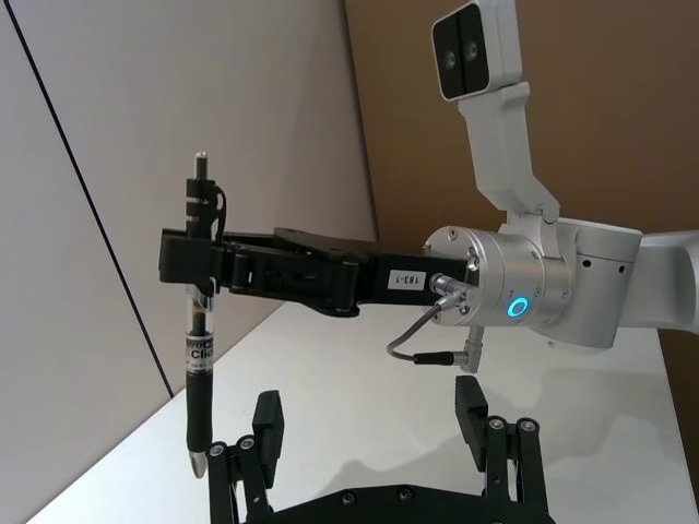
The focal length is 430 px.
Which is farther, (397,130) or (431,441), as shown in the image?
(397,130)

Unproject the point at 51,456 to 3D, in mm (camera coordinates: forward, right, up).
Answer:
(398, -280, -188)

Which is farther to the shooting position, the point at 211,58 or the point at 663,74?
the point at 663,74

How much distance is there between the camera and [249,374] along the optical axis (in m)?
0.531

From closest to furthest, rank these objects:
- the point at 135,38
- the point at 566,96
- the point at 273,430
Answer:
the point at 273,430 → the point at 135,38 → the point at 566,96

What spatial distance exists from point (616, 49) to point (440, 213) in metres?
0.381

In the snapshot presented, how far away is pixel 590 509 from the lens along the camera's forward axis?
12.27 inches

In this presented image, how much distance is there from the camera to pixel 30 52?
0.368m

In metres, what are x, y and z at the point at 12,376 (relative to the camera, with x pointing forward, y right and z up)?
(0.368, -0.293, -0.104)

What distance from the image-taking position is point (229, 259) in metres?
0.177

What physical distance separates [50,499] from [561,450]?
46.4cm

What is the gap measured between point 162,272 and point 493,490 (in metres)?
0.145

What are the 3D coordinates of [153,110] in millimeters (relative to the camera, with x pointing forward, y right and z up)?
(473, -220, 161)

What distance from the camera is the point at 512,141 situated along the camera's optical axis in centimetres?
23.1

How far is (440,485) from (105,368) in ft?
1.139

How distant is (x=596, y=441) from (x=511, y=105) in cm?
30.4

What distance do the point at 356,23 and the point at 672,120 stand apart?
533 millimetres

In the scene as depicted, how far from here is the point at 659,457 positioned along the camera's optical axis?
13.49 inches

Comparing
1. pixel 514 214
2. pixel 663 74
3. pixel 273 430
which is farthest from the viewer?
pixel 663 74

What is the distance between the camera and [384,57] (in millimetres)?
778

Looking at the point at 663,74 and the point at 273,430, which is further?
the point at 663,74

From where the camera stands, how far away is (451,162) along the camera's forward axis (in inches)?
31.44

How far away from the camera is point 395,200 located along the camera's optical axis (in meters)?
0.892
